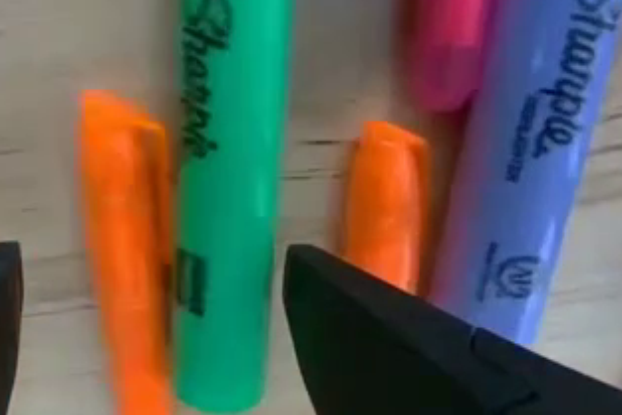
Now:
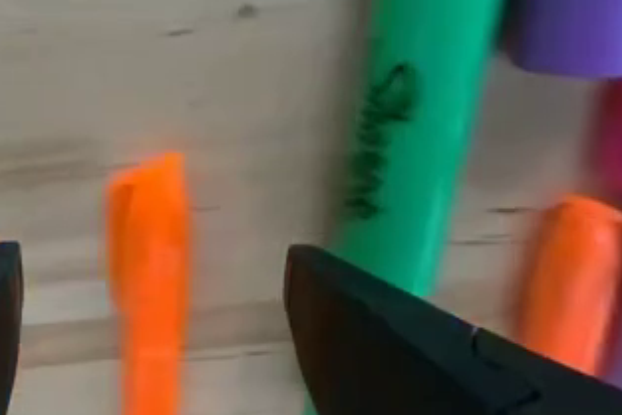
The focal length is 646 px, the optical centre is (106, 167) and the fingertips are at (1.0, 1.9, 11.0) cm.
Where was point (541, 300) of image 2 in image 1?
[357, 232]
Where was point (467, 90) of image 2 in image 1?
[279, 13]
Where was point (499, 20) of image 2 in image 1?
out of view
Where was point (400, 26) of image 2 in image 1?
out of view
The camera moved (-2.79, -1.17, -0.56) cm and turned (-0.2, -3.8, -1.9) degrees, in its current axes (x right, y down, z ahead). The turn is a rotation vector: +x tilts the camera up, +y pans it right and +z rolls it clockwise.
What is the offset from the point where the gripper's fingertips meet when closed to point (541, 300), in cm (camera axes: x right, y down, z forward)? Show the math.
Same point in image 1: (357, 232)
Lens distortion: small
With the camera's turn undone = (357, 232) rotated by (0.2, 3.8, 1.9) degrees = (405, 241)
Parallax in x = 405 - 541 = -136 px
Pixels from centre = 405 - 106 = 299 px
Depth = (focal length * move right - pixels from centre * move ahead) / parallax = (646 * (-2.79) - 299 * (-0.56)) / (-136) = (-1802.34 - (-167.44)) / (-136) = -1634.9 / (-136) = 12.0 cm
Right of the camera = (x - centre x) * depth / focal length = (541 - 106) * 12.0 / 646 = 8.1 cm
Down from the camera = (y - centre y) * depth / focal length = (300 - 167) * 12.0 / 646 = 2.5 cm
Offset = (right, down, depth) - fingertips = (8.1, 2.5, 12.0) - (1.0, 1.9, 11.0) = (7.1, 0.6, 1.0) cm
Would closing now pinch that exact spot? no
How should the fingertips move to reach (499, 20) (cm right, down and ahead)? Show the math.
Same point in image 1: out of view, so can't triangulate
Depth by eye ≈ 10.5 cm
Right of the camera = (x - centre x) * depth / focal length = (499 - 106) * 10.5 / 646 = 6.4 cm
Down from the camera = (y - centre y) * depth / focal length = (20 - 167) * 10.5 / 646 = -2.4 cm
Offset = (right, down, depth) - fingertips = (6.4, -2.4, 10.5) - (1.0, 1.9, 11.0) = (5.4, -4.3, -0.5) cm
Would closing now pinch that exact spot? no
